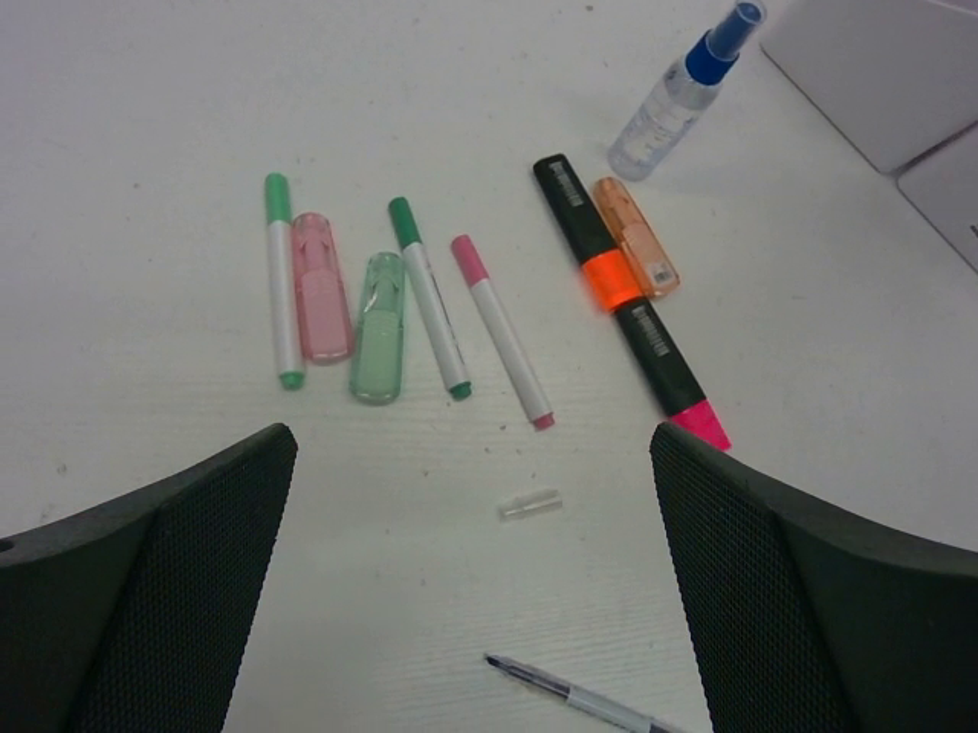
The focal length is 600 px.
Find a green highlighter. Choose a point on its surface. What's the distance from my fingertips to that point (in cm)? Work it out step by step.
Where the fingertips would meet: at (465, 469), depth ~ 14.8 cm
Green highlighter: at (378, 327), depth ~ 32.3 cm
Ahead = object depth - fingertip depth = 32.3 - 14.8 = 17.5 cm
Right of the fingertips ~ -5.7 cm
Down from the fingertips ~ -4.8 cm
Straight-line distance = sqrt(ahead**2 + right**2 + down**2) = sqrt(17.5**2 + (-5.7)**2 + (-4.8)**2) = 19.0 cm
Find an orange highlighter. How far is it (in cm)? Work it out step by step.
Location: (637, 235)
Edge pixels: (603, 178), (667, 294)
Size in the image = sqrt((667 - 603)**2 + (294 - 178)**2) = 132 px
Actual size ~ 8.6 cm
Depth = focal length * actual size / size in the image = 600 * 8.6 / 132 = 39.1 cm
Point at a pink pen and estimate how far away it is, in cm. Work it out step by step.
Location: (501, 330)
Edge pixels: (457, 236), (546, 428)
Size in the image = sqrt((546 - 457)**2 + (428 - 236)**2) = 212 px
Actual size ~ 12.4 cm
Depth = focal length * actual size / size in the image = 600 * 12.4 / 212 = 35.1 cm
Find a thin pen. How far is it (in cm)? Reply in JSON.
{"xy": [589, 703], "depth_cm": 30.8}
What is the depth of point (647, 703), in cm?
31.9
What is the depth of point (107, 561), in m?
0.079
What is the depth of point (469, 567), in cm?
31.5
